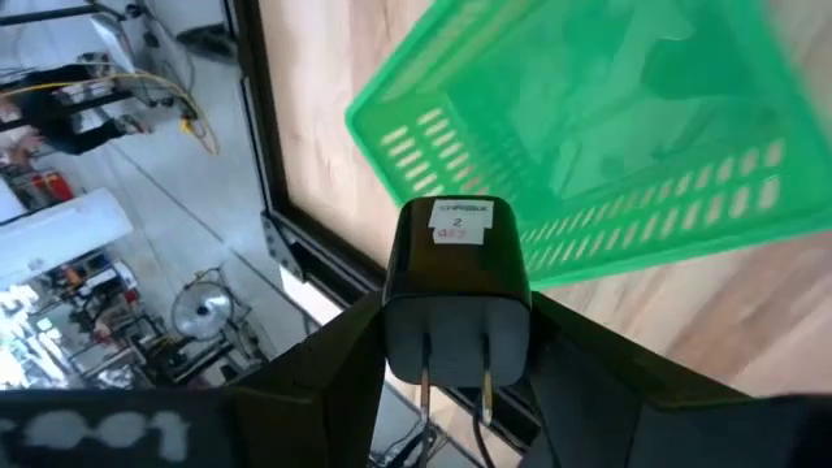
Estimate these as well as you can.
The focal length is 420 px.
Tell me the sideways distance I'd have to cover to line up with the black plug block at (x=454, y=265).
0.2 centimetres left.
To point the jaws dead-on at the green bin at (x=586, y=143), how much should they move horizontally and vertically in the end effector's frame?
6.7 centimetres right, then 3.0 centimetres up.
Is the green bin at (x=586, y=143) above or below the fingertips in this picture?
Above.
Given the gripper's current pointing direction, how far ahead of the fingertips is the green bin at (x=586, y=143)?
10.1 centimetres.
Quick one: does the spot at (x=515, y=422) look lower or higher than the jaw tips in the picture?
Lower.
